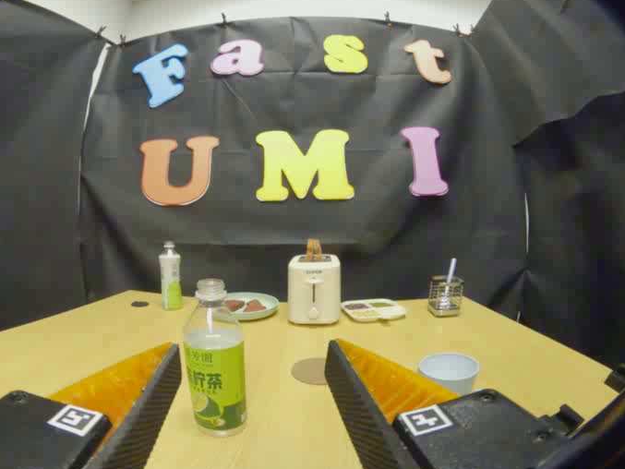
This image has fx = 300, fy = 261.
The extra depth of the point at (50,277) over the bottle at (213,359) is 17.7 inches.
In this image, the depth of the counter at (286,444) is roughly 9.1 inches.
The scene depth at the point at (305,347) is 20.5 inches.
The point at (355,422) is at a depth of 3.6 inches.
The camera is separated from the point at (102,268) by 35.0 inches.
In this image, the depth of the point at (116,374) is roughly 3.6 inches.
